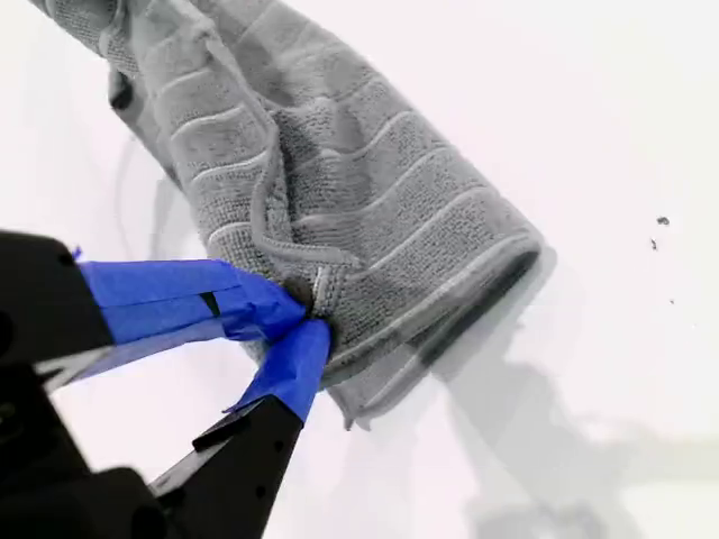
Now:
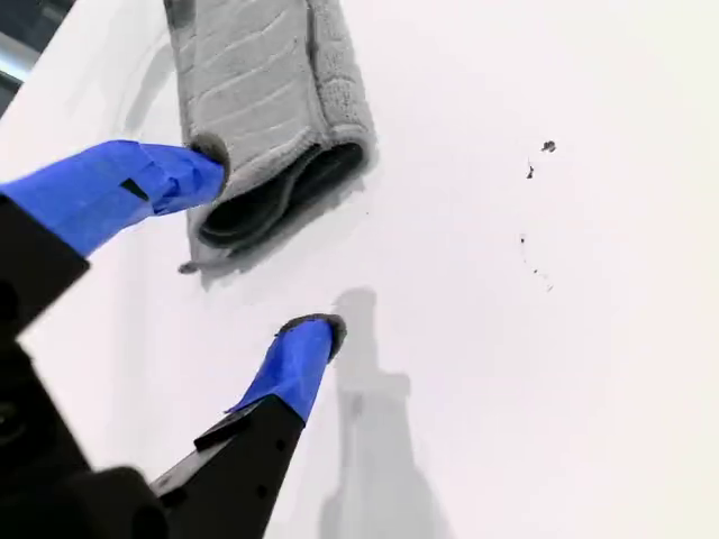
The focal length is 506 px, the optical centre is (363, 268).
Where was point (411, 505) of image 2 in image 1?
out of view
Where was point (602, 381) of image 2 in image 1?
out of view
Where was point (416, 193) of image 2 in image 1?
[583, 330]
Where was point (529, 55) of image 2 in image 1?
[646, 207]
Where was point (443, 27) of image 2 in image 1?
[547, 188]
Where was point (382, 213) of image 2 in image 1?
[556, 350]
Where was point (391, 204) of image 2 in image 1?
[561, 342]
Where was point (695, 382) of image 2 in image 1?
out of view
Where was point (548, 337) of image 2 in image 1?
out of view
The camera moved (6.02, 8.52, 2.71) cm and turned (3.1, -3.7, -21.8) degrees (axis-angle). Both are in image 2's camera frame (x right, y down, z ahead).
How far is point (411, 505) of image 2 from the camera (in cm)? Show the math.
In image 1: out of view, so can't triangulate
Depth by eye ≈ 13.0 cm
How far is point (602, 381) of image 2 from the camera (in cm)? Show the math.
In image 1: out of view, so can't triangulate
Depth by eye ≈ 10.9 cm
